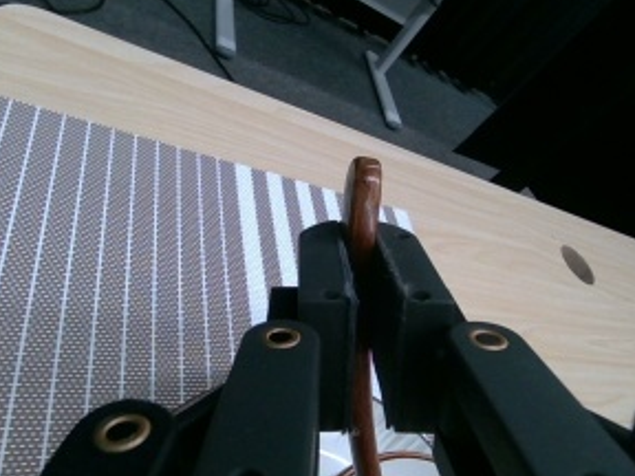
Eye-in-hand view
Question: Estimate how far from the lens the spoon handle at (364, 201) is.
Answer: 10.0cm

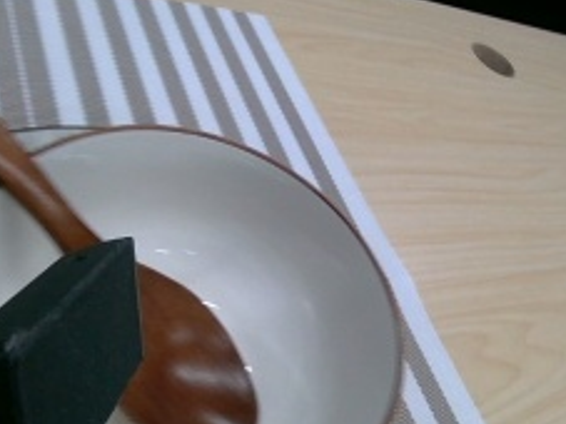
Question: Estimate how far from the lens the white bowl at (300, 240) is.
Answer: 18.3cm

